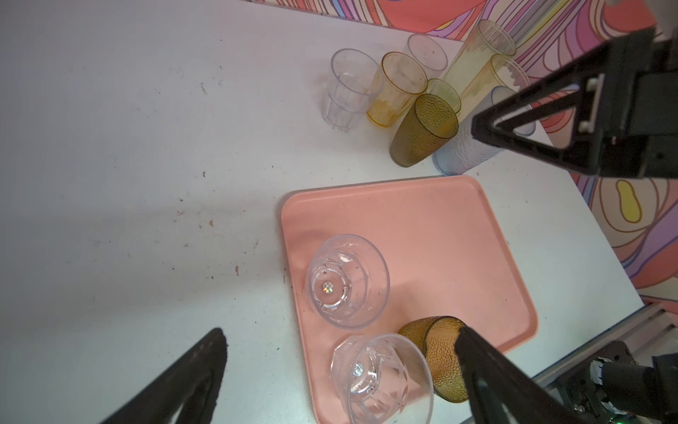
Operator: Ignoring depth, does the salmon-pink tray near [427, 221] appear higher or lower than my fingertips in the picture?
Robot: higher
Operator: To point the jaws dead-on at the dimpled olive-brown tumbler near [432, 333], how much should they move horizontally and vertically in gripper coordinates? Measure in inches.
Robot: 3.7 in right; 5.1 in down
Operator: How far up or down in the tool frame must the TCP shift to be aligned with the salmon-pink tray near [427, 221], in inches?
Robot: 4.3 in down
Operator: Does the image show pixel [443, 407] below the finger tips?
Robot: yes
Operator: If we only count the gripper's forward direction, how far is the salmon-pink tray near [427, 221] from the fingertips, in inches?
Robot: 11.0 in
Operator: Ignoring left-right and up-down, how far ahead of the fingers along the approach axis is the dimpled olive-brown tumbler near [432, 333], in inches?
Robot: 4.0 in
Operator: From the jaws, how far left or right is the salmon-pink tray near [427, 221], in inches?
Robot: 5.7 in right
